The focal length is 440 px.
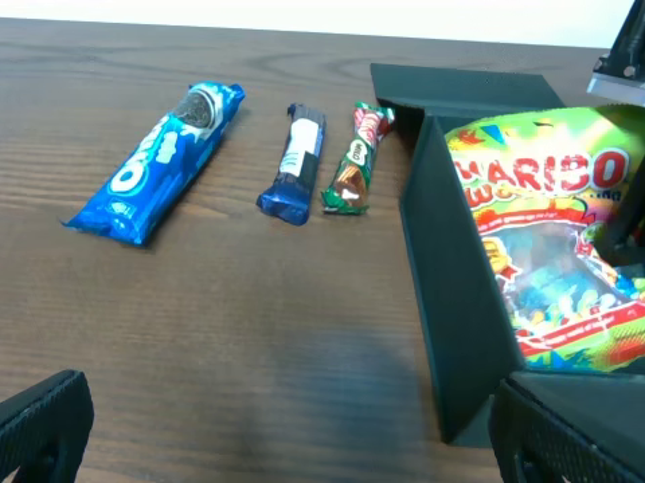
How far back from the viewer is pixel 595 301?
256mm

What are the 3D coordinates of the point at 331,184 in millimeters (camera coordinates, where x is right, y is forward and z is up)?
(5, 318, 41)

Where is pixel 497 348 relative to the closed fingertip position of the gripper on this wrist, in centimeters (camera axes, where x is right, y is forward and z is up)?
(7.8, 8.5, -0.9)

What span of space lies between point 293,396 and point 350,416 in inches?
1.21

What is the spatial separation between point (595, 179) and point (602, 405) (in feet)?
0.52

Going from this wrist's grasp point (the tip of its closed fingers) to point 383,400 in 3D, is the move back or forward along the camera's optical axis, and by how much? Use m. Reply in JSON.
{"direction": "forward", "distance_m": 0.139}

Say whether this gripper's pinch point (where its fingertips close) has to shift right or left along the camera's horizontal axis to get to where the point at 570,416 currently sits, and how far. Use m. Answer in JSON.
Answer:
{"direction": "right", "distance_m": 0.050}

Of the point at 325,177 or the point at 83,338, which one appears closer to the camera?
the point at 83,338

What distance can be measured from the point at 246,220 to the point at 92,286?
112 millimetres

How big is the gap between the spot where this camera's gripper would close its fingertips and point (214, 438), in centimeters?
13.8

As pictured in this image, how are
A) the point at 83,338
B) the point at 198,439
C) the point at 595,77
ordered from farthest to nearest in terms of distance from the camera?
the point at 595,77 > the point at 83,338 > the point at 198,439

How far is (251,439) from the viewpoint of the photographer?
0.693 feet

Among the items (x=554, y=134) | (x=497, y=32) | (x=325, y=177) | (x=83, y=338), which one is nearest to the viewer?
(x=83, y=338)

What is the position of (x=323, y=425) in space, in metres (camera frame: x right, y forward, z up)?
(0.000, 0.220, -0.093)

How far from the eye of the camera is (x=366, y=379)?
241 millimetres

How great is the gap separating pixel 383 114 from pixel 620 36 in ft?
0.57

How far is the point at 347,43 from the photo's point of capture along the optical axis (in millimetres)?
545

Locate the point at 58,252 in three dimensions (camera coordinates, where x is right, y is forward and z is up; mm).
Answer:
(-175, 275, -8)

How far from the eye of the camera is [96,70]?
44.4 cm

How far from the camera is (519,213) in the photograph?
0.907 feet

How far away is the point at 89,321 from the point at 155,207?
0.08 metres

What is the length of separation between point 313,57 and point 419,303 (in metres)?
0.35

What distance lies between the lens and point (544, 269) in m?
0.26

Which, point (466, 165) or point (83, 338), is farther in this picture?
point (466, 165)

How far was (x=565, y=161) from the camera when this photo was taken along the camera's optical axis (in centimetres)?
28.7

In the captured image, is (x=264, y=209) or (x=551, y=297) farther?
(x=264, y=209)

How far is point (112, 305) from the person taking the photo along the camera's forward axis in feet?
0.83
